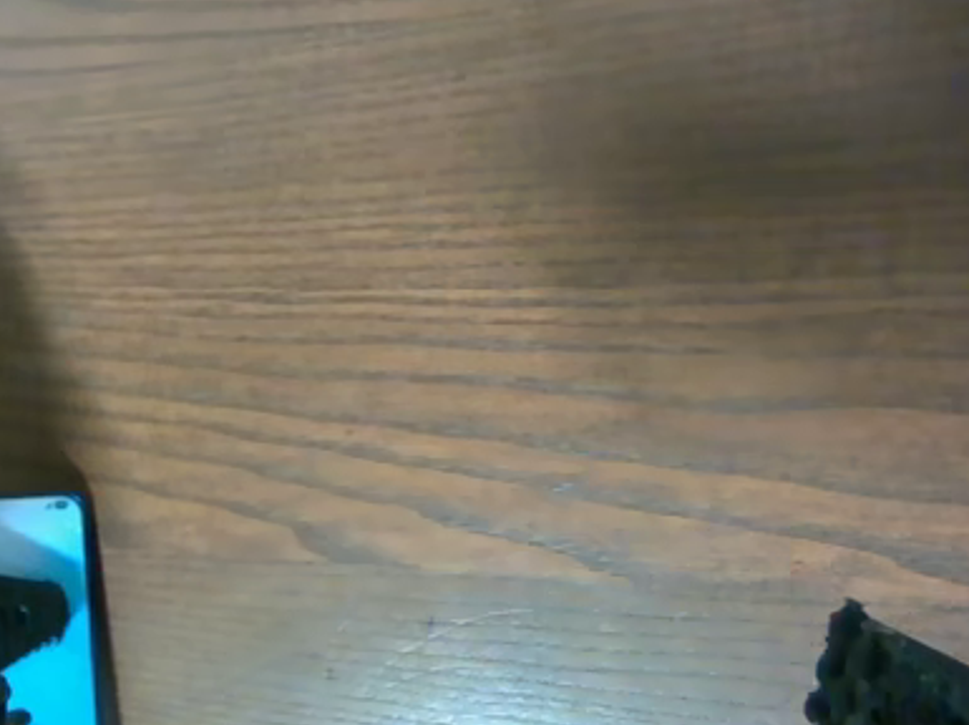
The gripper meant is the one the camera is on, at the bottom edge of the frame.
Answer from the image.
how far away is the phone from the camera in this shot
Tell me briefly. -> Estimated at 27.7 cm.
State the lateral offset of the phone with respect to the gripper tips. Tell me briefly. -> From here, 12.6 cm left.
